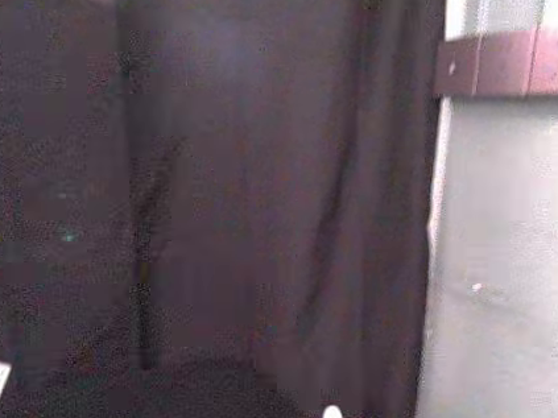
How much distance separates the camera from the point at <141, 52>? 0.746m
What is the distance between the camera and the point at <177, 323>? 0.852m
What's the camera depth reading for the point at <453, 33>? 0.800m
Which object has the greater depth, the point at <507, 228> or the point at <285, 311>? the point at <285, 311>
Taking depth into account, what's the distance between the point at <453, 33> and the point at <141, 52>? 0.463m
depth from camera for the point at <326, 150> 0.836m
Give the depth of the point at <193, 29> relative to the camera. 0.761m
